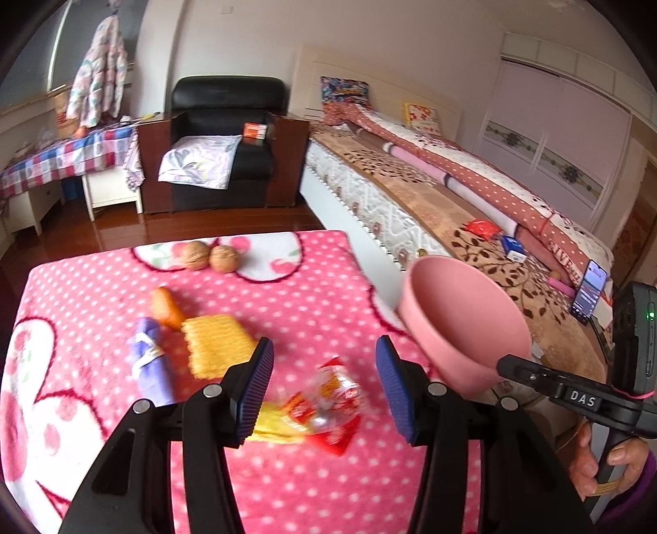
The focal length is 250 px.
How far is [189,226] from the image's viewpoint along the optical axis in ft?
3.774

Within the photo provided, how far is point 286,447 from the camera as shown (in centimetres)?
16.6

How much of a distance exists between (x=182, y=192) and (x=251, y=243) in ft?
3.618

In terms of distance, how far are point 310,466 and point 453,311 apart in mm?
371

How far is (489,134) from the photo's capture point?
218.1 cm

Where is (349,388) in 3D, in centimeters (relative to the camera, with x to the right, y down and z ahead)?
(1.9, 9.1, 19.6)

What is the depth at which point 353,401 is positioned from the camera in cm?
18.8

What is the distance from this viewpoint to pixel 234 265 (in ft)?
0.941

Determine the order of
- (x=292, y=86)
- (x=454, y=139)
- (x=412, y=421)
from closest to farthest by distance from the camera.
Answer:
(x=412, y=421) < (x=292, y=86) < (x=454, y=139)

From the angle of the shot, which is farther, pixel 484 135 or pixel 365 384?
pixel 484 135

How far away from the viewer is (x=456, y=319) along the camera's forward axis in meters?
0.424

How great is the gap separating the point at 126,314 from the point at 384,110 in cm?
218.8

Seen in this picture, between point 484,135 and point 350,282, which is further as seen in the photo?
point 484,135

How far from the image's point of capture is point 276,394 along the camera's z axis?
0.657 feet

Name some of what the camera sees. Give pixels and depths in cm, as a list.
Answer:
- bed (415,197): 66.8 cm
- pink dotted tabletop (312,296): 29.8 cm
- crinkly snack wrapper (329,401): 17.8 cm
- yellow knitted cloth (216,345): 18.4 cm

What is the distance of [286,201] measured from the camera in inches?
56.28

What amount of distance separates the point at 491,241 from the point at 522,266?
10.4 cm

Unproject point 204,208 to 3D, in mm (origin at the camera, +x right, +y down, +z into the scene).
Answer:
(-676, -388, 1252)
